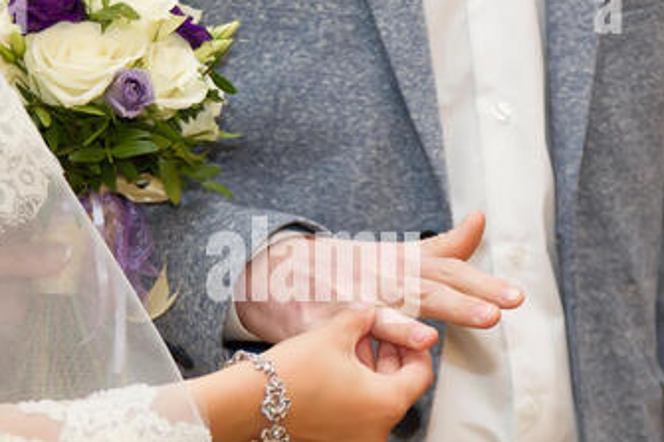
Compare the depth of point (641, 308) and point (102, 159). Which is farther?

Point (641, 308)

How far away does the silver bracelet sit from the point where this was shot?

779 millimeters

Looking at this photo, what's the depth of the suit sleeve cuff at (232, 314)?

848 millimeters

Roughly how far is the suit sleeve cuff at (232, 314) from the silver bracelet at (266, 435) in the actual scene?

95 millimeters

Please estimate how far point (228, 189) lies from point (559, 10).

229 millimeters

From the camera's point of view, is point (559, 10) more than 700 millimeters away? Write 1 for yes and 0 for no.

1

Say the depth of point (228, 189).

896 millimeters

